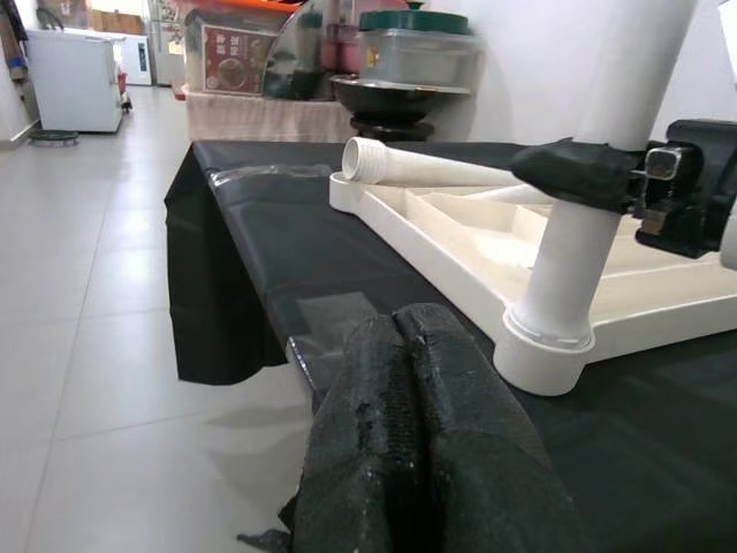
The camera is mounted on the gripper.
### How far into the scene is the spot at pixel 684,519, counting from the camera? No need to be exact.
About 22 cm.

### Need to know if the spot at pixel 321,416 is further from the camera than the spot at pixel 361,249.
Nope.

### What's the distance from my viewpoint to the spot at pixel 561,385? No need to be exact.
About 28 cm.

